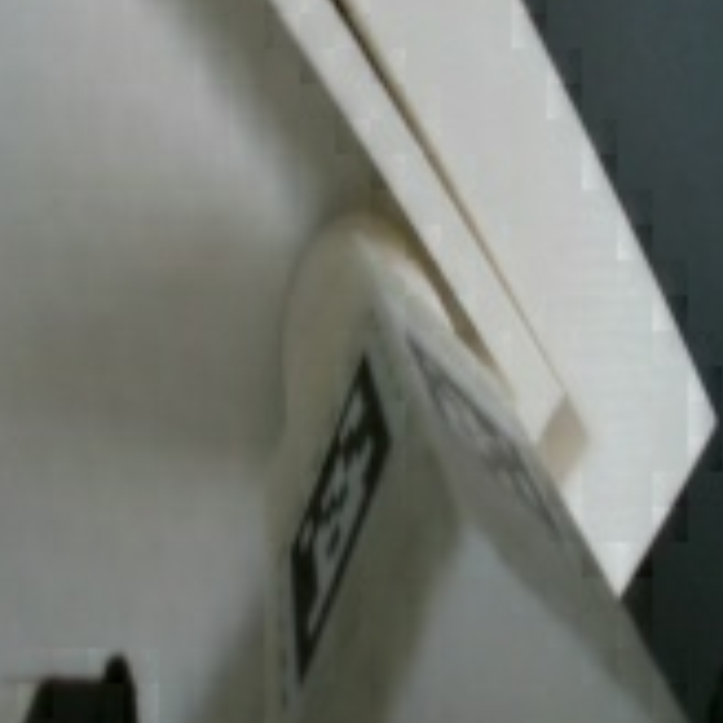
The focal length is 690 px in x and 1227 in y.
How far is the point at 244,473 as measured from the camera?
0.502 feet

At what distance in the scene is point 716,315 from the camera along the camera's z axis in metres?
0.166

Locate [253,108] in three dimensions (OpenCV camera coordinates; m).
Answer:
(-0.021, -0.028, 0.139)

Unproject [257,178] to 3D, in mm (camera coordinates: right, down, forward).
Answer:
(-21, -21, 142)

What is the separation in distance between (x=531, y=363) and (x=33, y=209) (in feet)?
0.318

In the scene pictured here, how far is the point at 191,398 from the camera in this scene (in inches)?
5.83

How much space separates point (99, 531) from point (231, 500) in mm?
28

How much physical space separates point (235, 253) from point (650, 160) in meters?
0.093

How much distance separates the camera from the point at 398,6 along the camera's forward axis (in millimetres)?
113

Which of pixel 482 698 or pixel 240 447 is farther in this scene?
pixel 240 447

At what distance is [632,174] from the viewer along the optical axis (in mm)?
156

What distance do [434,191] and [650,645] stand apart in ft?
0.342

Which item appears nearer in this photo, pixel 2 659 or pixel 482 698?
pixel 482 698

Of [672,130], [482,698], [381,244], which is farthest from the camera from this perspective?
[672,130]

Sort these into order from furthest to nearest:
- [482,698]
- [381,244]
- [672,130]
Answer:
[672,130], [381,244], [482,698]

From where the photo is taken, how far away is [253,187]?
14.2 centimetres

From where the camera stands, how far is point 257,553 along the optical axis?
157 millimetres

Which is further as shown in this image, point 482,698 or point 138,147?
point 138,147

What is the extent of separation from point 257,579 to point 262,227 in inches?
1.80

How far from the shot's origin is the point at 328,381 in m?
0.094

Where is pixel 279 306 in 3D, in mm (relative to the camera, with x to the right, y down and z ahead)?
(-17, -7, 148)

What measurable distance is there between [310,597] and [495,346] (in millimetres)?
54

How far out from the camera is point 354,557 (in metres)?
0.078
